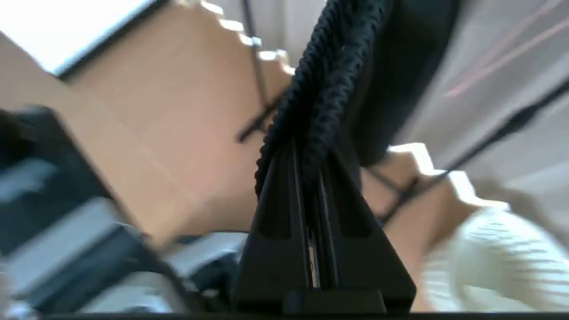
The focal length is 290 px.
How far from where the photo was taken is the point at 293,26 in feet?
4.056

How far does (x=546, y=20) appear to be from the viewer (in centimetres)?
61.1

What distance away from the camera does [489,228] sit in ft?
3.247

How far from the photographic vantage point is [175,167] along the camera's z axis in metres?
1.399

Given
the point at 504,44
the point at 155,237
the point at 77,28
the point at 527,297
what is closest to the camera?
the point at 504,44

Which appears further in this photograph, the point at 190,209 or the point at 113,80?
the point at 113,80

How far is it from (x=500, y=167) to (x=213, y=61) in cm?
142.6

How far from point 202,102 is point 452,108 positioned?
1151 mm

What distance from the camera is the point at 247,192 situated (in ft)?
4.381

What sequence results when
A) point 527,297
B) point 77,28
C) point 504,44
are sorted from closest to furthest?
point 504,44 < point 527,297 < point 77,28

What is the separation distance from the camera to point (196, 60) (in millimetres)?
1625

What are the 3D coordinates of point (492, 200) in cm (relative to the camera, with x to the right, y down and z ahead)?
(86.3, 16.6, 118.2)

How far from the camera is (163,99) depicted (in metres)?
1.541

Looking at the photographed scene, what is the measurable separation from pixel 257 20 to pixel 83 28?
0.977 metres

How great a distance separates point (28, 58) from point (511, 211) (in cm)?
259.8

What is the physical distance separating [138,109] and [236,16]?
0.727 metres

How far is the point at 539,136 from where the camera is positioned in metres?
0.822

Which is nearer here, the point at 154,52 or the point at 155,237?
the point at 155,237

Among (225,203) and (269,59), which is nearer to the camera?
(225,203)

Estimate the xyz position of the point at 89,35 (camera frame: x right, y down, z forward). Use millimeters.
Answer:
(-1075, -694, 1584)

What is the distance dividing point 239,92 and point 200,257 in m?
0.875

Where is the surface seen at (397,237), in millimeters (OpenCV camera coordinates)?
(486, 329, 1220)

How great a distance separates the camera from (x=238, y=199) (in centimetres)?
132.6
